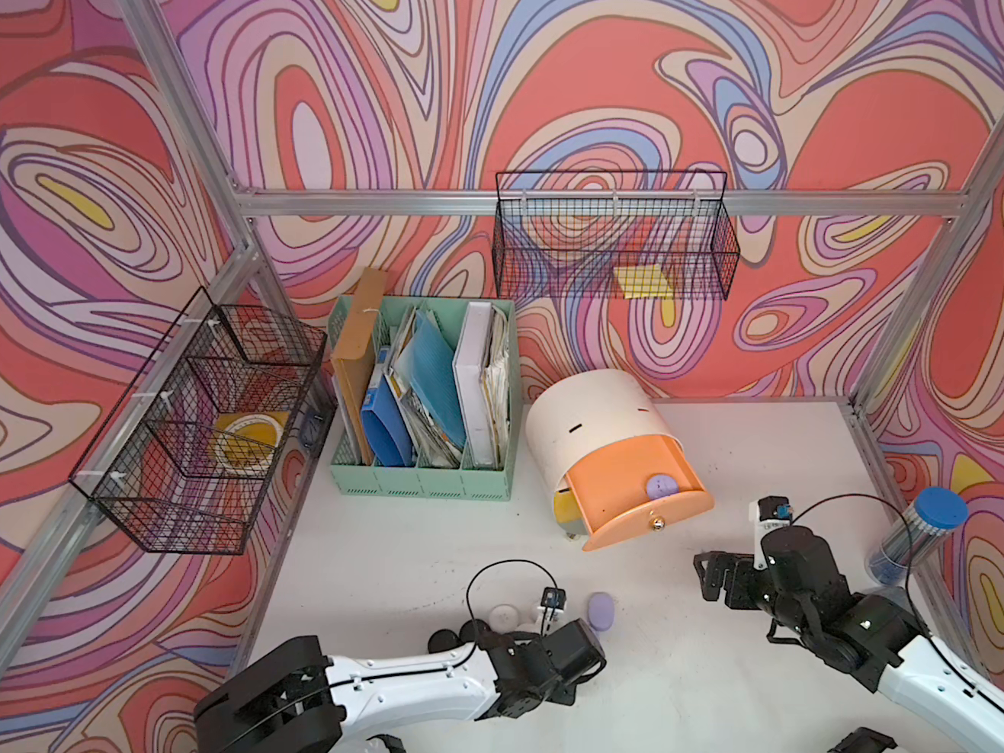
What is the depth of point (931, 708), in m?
0.50
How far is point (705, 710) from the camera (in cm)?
82.6
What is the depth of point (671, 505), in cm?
77.2
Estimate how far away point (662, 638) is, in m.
0.90
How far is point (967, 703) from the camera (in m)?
0.49
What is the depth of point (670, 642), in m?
0.90
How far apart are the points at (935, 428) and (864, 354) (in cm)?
23.5
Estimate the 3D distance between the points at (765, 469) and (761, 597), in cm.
48.5
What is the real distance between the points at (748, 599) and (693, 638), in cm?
22.8
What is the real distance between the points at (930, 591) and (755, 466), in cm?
36.2
